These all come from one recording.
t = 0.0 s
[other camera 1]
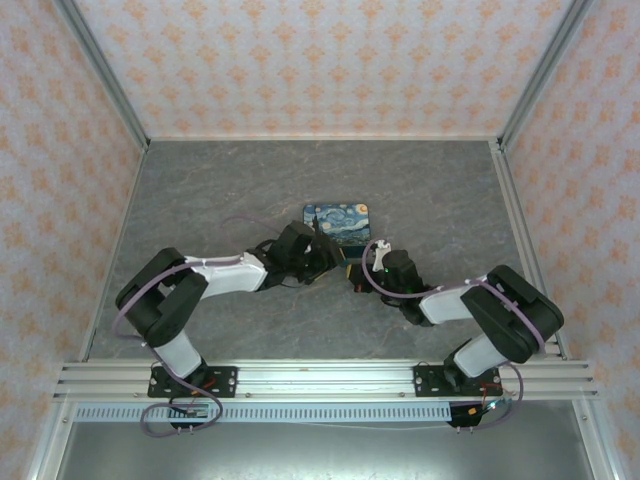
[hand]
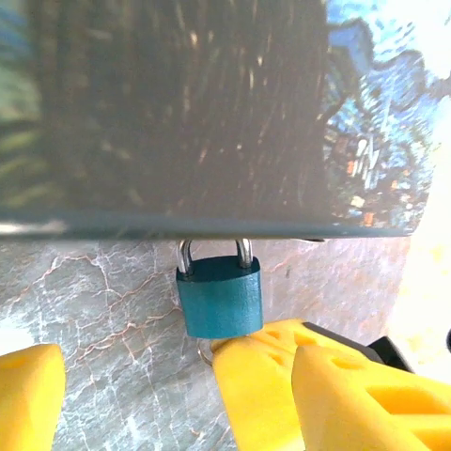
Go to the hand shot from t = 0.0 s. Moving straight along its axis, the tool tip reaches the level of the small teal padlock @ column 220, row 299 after 2.4cm.
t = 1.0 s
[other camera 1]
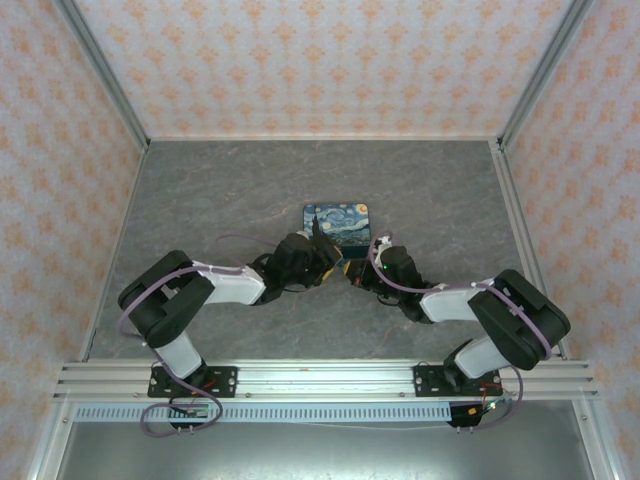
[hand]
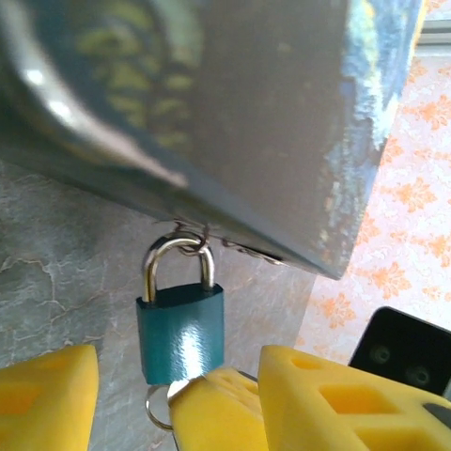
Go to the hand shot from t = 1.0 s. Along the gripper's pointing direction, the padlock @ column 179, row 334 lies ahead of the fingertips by 0.7cm.
